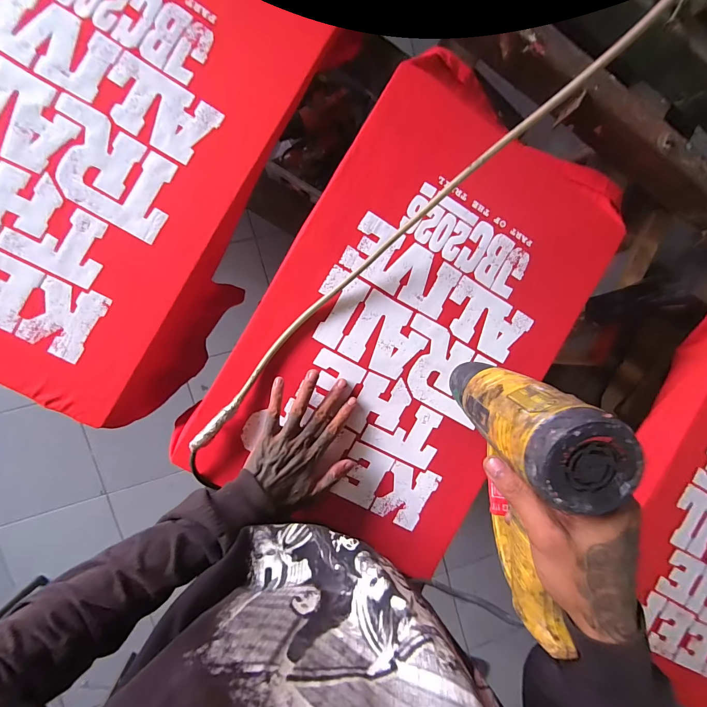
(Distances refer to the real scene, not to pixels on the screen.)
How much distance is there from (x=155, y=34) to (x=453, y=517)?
0.713m

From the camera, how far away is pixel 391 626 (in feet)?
0.893

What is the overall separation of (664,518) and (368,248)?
635mm

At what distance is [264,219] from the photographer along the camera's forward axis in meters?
1.000

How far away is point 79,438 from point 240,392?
1.230m

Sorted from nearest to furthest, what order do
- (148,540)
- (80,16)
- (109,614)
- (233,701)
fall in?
(233,701) < (109,614) < (148,540) < (80,16)

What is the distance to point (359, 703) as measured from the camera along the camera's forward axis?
21.9 centimetres

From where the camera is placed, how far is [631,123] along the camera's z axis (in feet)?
1.452

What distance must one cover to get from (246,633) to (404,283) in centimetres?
39.6

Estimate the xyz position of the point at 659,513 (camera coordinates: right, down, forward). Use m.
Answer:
(0.494, 0.259, 0.541)

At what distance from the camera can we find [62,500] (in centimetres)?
123.2

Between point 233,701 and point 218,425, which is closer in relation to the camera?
point 233,701

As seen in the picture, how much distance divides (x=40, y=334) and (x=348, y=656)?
462 mm

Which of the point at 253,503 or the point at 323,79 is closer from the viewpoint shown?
the point at 253,503

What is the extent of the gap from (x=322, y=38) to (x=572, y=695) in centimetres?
69.3

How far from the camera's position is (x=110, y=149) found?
1.271ft

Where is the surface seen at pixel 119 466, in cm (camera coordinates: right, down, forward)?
(-89.1, 42.9, 127.6)

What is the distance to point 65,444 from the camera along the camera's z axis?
4.094ft

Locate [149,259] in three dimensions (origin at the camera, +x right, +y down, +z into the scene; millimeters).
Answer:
(-248, -115, 406)

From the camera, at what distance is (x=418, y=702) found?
0.228 m

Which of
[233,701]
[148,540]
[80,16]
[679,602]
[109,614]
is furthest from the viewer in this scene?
[679,602]

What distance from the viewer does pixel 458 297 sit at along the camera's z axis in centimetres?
46.8

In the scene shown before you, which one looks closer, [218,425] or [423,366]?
[218,425]
